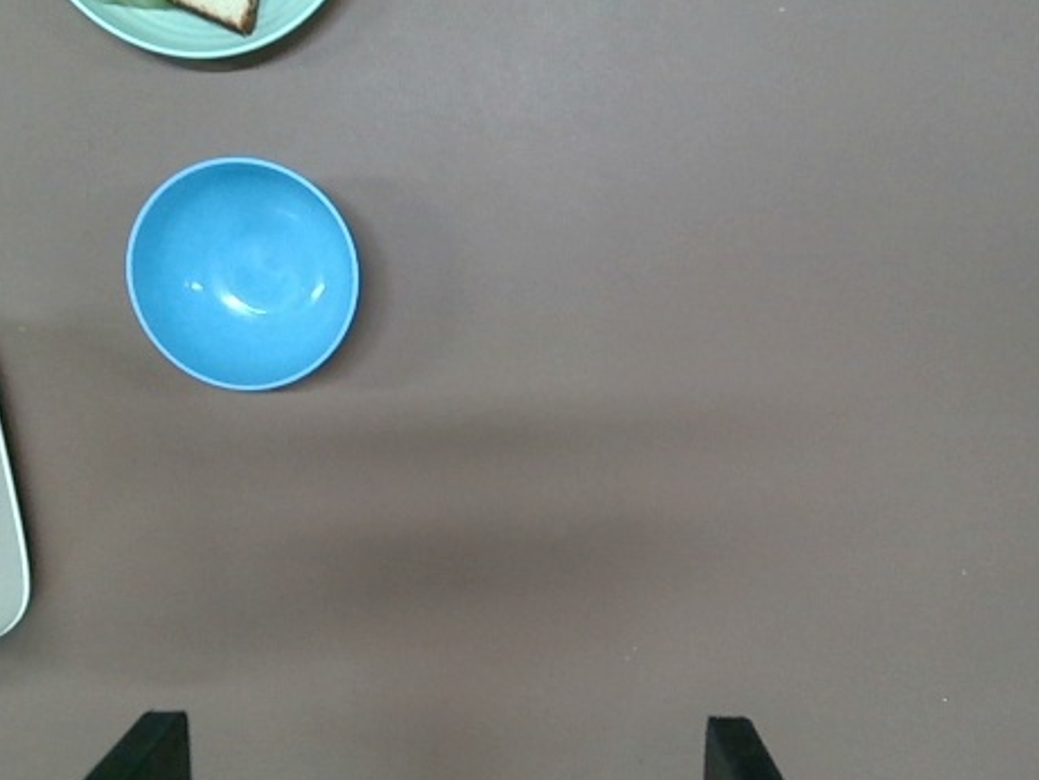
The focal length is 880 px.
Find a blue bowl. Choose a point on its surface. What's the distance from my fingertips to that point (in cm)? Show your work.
Where the fingertips would meet: pixel (452, 734), depth ≈ 16.4 cm
Blue bowl: pixel (242, 269), depth ≈ 54.8 cm
Ahead = object depth − fingertip depth = 54.8 − 16.4 = 38.4 cm
Right of the fingertips ≈ -15.6 cm
Down from the fingertips ≈ -14.7 cm
Straight-line distance = √(ahead² + right² + down²) = √(38.4² + (-15.6)² + (-14.7)²) = 44.0 cm
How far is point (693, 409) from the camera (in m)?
0.578
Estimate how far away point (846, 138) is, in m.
0.541
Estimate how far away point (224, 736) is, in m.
0.629
